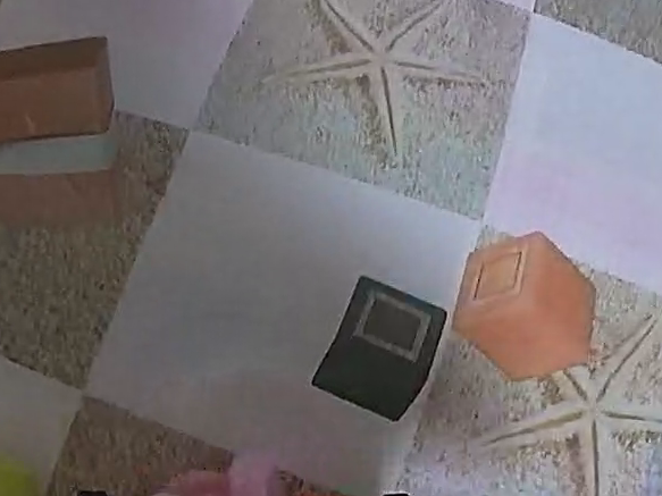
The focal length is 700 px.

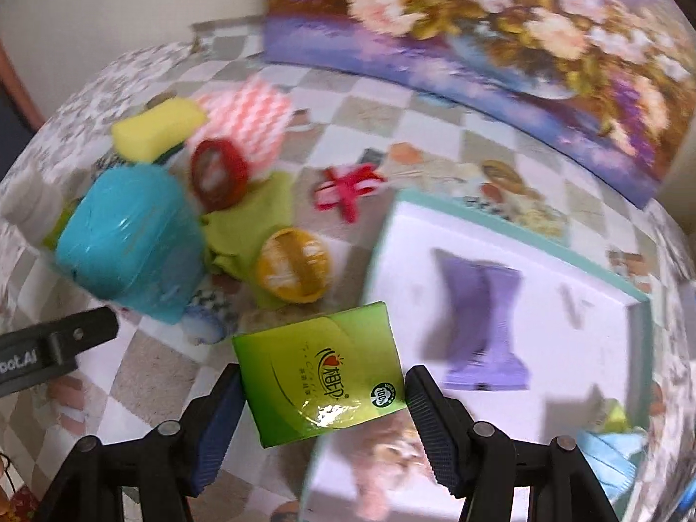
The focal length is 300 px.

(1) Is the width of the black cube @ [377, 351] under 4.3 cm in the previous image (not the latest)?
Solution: Yes
